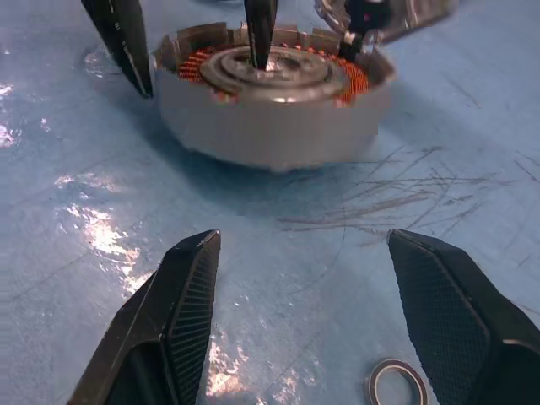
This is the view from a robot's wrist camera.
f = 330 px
(1) Tell me how far into the scene the surface at 347,20 sits, measured from the camera. Give it in millimeters. Just the number.
Solution: 165
(2) Let me know the depth of the surface at 504,173. Give it in millimeters. Just the number.
Solution: 182
(3) Find the distance between the surface at 186,130 and the surface at 35,130. Give it in millimeters. Just the number.
Solution: 73
(4) Could you estimate how far the surface at 297,236 is from the camera? Give it in millimeters. Just the number.
Solution: 138
(5) Please tell me the depth of the surface at 35,130 as seen from the camera. Give it in millimeters. Just the number.
Solution: 146
